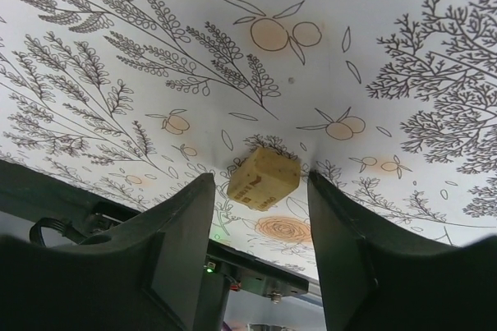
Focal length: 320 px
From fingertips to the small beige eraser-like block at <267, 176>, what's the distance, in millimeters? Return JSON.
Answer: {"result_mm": 17}
